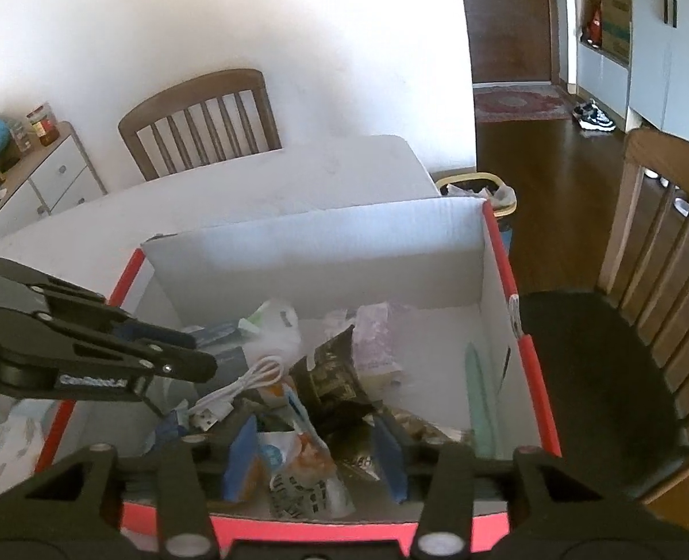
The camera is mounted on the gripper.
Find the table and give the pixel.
288,176

